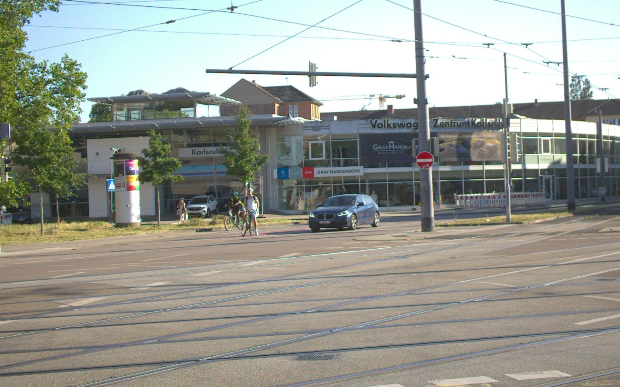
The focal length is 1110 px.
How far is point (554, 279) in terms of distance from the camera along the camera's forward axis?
18.0 metres

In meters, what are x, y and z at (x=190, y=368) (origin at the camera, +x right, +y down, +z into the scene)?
(-1.05, 1.58, 9.86)

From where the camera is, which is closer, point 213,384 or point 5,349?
point 213,384

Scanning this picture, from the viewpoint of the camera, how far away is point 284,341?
11402 millimetres

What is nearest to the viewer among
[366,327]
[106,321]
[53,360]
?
[53,360]

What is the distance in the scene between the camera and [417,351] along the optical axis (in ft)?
34.3

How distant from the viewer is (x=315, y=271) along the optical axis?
71.0 ft

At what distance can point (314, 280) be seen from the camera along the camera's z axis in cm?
1940

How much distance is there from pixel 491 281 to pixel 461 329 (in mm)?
6228

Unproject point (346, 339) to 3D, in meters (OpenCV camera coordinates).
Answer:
(0.40, 1.54, 11.42)

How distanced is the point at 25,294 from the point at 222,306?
4.57 m

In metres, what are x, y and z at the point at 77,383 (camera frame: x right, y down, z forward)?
(-1.92, 1.61, 9.19)

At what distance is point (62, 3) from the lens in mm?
64939

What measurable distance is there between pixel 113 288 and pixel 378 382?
35.2 feet

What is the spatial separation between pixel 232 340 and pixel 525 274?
9.02m

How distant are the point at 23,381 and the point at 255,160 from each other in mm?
59036

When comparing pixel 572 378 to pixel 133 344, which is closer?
pixel 572 378

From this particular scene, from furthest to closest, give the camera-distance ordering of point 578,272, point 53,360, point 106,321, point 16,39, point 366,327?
1. point 16,39
2. point 578,272
3. point 106,321
4. point 366,327
5. point 53,360

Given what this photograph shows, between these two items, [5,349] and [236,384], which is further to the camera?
[5,349]

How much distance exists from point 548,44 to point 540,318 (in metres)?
20.8

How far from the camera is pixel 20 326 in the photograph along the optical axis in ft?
44.4

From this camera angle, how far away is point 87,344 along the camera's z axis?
38.2 ft

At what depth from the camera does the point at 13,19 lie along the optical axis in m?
61.5
